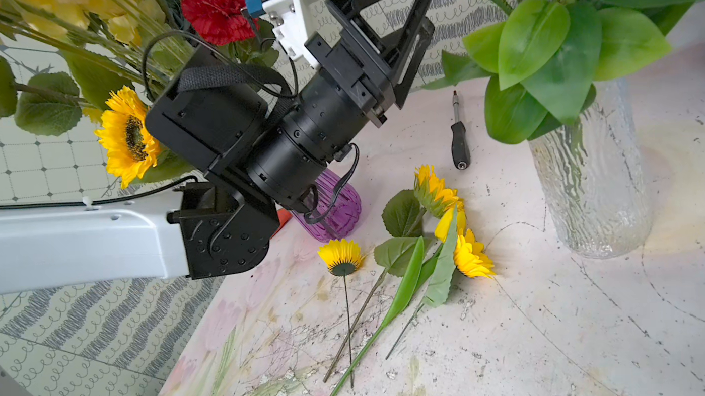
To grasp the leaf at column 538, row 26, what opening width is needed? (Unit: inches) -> About 1 inch
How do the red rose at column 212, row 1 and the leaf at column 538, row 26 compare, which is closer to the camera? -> The leaf
